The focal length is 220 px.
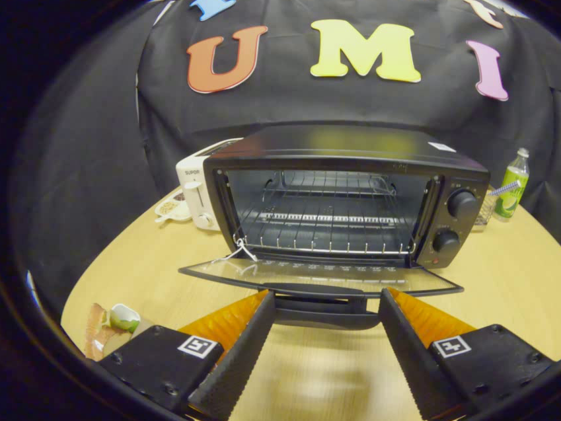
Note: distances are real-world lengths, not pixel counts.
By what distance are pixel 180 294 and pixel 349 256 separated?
25.9cm

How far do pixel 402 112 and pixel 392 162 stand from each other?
1.581 feet

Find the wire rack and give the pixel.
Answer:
(324, 224)

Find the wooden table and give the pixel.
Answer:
(528,280)

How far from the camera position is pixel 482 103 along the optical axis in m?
0.383

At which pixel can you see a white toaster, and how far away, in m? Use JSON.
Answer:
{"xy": [197, 191], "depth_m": 0.362}

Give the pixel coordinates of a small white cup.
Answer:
(124, 317)

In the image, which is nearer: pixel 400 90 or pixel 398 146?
pixel 398 146

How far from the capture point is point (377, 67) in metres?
0.457

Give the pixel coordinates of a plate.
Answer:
(98, 333)

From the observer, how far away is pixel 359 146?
0.728 feet

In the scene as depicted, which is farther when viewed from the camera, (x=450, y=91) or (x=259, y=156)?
(x=450, y=91)

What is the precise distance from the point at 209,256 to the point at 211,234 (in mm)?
65

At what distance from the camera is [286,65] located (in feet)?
1.694

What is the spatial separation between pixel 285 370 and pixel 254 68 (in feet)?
2.601

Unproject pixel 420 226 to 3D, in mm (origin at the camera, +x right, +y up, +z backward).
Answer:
(158, -21, -210)

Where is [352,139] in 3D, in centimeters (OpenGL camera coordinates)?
(8.9, 10.8, -25.6)

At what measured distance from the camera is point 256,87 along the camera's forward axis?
56.1 cm

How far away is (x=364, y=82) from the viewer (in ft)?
1.601

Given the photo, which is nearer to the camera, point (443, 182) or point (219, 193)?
point (443, 182)

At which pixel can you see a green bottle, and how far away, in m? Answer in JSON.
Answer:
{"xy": [512, 184], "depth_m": 0.213}

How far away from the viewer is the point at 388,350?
0.537ft

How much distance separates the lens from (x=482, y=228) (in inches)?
11.11
